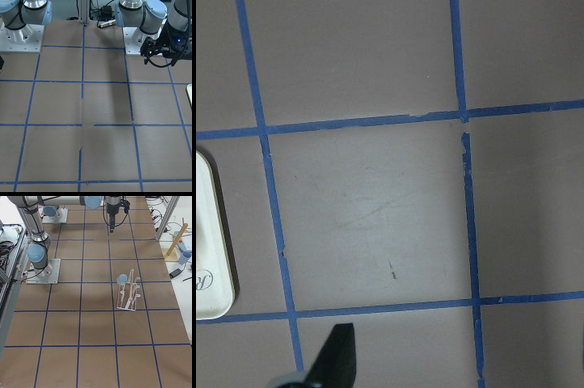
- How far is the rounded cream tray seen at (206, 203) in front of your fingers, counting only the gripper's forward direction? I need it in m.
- about 0.300 meters
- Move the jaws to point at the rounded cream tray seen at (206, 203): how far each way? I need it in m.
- left 0.300 meters / up 0.014 meters
